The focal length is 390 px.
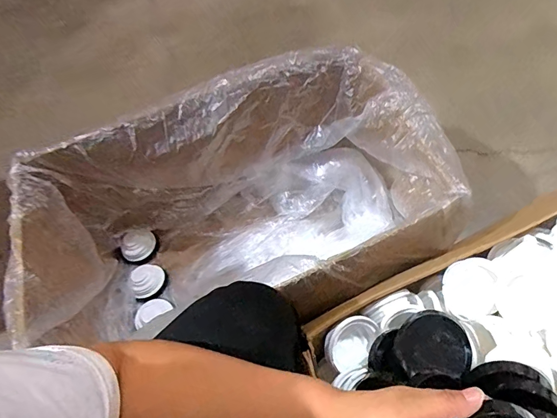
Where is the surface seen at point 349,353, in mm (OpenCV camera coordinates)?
(105, 210, 549)

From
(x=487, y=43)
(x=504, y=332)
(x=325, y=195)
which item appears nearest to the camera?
(x=504, y=332)

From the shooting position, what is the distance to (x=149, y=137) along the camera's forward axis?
0.740m

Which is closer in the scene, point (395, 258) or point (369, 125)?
point (395, 258)

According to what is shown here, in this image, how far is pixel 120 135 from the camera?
0.733 metres

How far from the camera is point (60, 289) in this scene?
0.663 metres

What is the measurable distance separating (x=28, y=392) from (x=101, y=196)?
61.8 centimetres

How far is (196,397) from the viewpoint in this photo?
1.069ft

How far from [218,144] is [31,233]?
13.17 inches

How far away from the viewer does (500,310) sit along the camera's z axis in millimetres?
481

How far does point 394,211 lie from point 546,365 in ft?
1.561

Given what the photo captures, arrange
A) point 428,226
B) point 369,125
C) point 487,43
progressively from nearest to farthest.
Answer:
point 428,226
point 369,125
point 487,43

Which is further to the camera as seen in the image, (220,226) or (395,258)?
(220,226)

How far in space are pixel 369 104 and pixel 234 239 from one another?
0.438 metres

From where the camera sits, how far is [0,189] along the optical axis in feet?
3.755

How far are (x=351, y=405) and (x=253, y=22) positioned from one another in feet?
4.196

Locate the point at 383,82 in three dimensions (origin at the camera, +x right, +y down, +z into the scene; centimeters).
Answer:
(18.6, -22.2, 66.7)

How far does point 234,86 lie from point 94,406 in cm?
57.7

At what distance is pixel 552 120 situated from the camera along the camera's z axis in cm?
98.9

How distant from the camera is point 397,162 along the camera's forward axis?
679mm

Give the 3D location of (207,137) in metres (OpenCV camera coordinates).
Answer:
(-0.126, -0.133, 0.751)

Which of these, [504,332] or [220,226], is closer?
[504,332]

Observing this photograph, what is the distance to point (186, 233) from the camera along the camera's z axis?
0.971 metres
